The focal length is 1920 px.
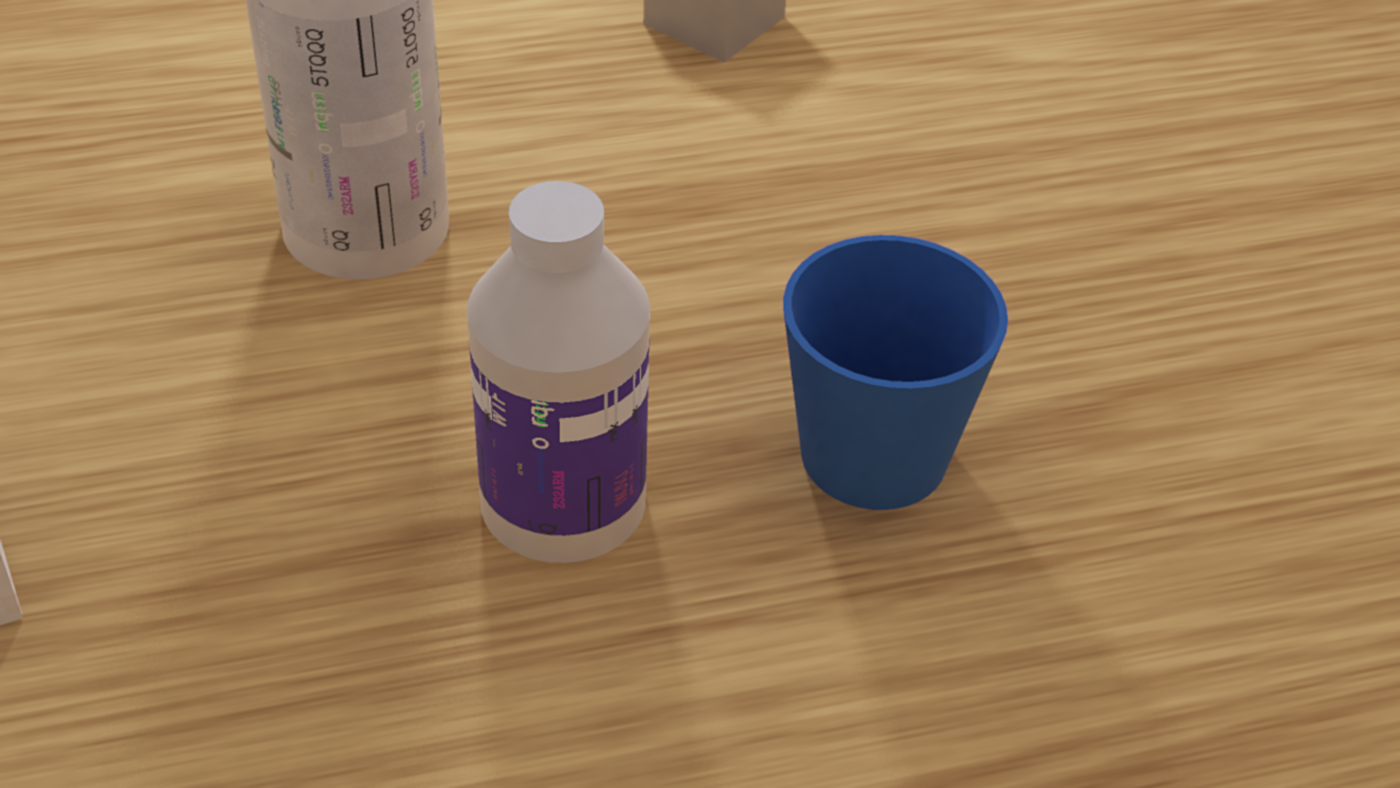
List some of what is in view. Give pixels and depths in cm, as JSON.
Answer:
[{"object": "cup", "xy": [888, 336], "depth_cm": 72.6}]

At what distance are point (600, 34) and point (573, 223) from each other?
0.331 m

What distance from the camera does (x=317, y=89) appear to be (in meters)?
0.721

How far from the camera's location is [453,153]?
2.784ft

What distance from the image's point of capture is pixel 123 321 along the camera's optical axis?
76.6 cm

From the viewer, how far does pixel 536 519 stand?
0.671 metres

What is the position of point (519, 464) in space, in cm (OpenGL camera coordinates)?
(-6.1, -2.4, -65.4)

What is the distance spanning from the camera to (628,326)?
2.059ft

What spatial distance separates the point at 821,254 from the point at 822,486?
0.285 feet

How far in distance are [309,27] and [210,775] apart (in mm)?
270

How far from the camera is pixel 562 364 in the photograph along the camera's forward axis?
618 mm

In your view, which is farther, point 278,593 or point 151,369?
point 151,369

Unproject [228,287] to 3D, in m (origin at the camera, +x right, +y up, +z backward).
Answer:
(-0.192, 0.043, -0.782)

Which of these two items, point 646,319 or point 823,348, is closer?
point 646,319

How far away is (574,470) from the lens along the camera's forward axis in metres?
0.653

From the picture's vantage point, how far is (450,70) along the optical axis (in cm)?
89.2

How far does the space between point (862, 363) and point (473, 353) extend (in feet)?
0.547

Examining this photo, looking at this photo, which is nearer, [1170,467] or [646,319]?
[646,319]
